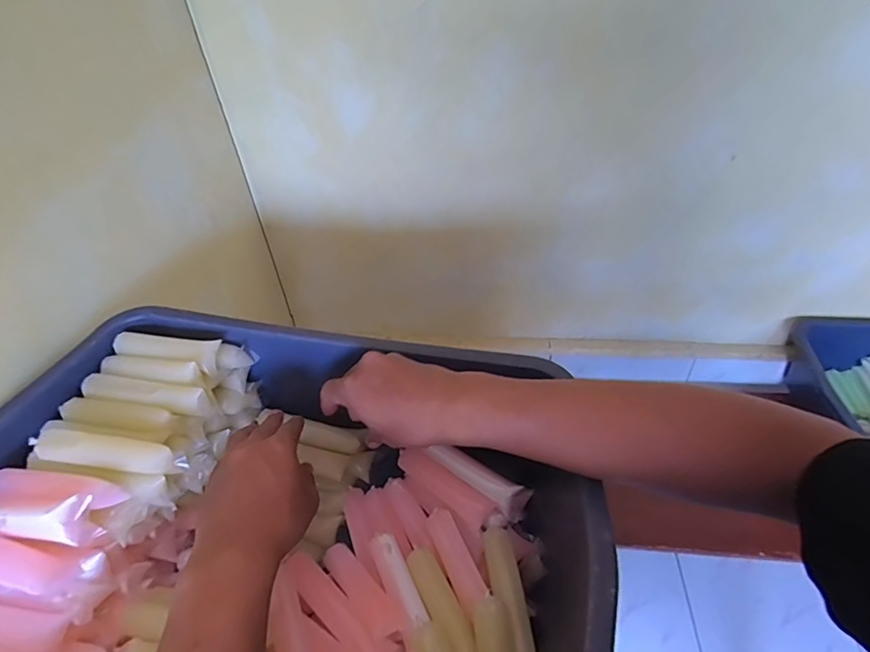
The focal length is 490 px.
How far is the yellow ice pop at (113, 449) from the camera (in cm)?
40.5
